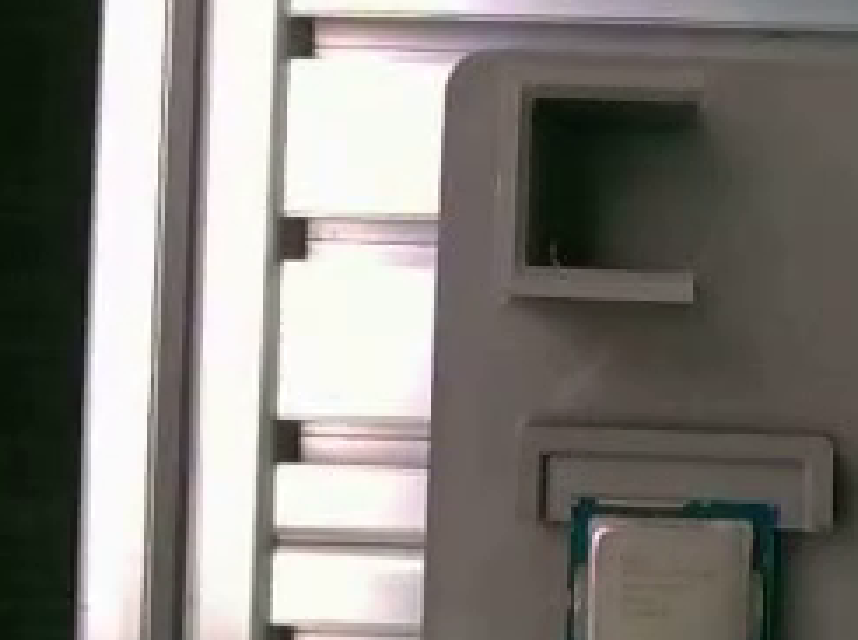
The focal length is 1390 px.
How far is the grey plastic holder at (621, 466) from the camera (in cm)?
25.3
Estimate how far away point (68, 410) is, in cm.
111.6
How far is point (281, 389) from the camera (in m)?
0.27
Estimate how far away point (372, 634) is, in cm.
27.1
